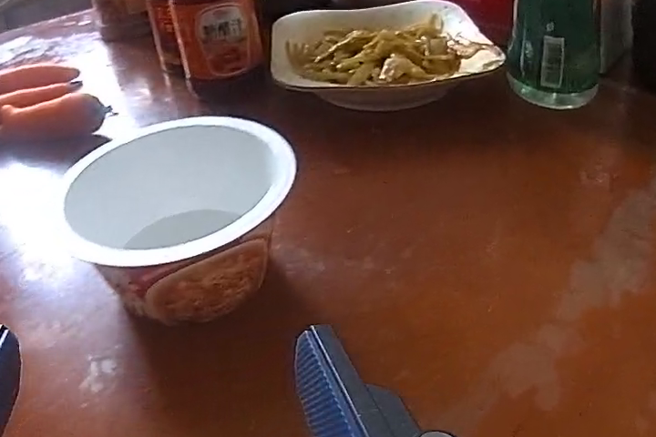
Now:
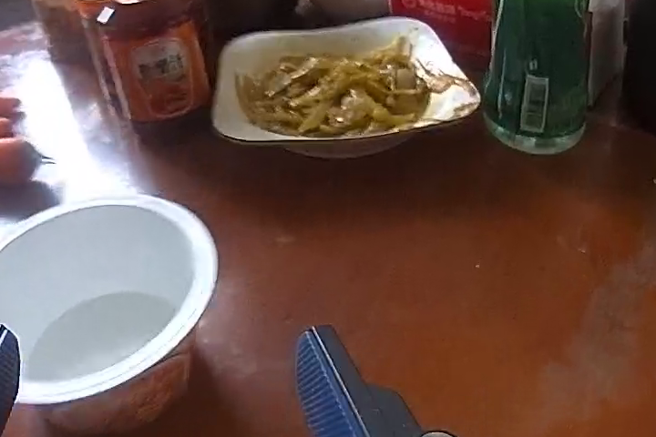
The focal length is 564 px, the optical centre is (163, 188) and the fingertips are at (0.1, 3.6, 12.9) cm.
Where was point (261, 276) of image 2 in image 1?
[322, 198]
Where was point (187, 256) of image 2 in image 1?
[265, 165]
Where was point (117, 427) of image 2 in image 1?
[198, 316]
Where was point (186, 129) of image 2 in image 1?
[240, 90]
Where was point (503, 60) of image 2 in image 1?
[524, 27]
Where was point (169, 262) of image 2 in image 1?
[245, 175]
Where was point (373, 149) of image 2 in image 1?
[412, 103]
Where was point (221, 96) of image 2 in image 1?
[275, 60]
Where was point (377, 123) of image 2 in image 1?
[416, 79]
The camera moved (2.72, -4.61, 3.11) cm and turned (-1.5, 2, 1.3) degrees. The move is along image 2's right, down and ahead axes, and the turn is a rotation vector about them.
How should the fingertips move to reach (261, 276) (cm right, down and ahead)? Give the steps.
Same point in image 1: (322, 198)
Lens distortion: small
Corrected for the turn = (322, 198) rotated by (1.5, -2, -1.3) degrees = (301, 180)
Disparity in y = 180 - 276 = -96 px
Pixels from centre = 180 - 188 = -8 px
Depth = (focal length * move down - pixels from centre * move ahead) / disparity = (564 * (-4.61) - (-8) * 3.11) / (-96) = (-2600.04 - (-24.88)) / (-96) = -2575.16 / (-96) = 26.8 cm
Right of the camera: about 4.8 cm
Down from the camera: about 4.3 cm
Offset = (right, down, depth) - fingertips = (4.8, 4.3, 26.8) - (0.1, 3.6, 12.9) = (4.7, 0.7, 13.9) cm
If I closed now, would that point be between the fingertips? no
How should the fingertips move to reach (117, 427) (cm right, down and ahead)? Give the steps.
Same point in image 1: (198, 316)
Lens distortion: too large to triangulate
Depth by eye: about 20.5 cm
Right of the camera: about -1.8 cm
Down from the camera: about 9.3 cm
Offset = (right, down, depth) - fingertips = (-1.8, 9.3, 20.5) - (0.1, 3.6, 12.9) = (-1.9, 5.7, 7.6) cm
If I closed now, would that point be between the fingertips? no
